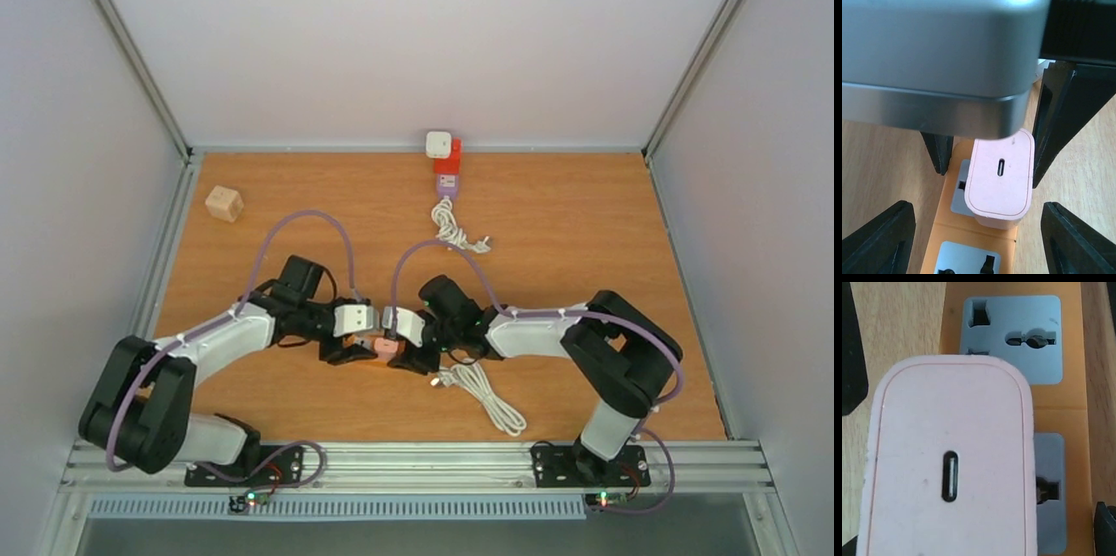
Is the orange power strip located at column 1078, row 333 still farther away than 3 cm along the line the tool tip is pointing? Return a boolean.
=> true
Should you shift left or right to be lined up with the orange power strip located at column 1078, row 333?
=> right
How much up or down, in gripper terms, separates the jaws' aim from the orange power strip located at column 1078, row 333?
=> up 4.6 cm
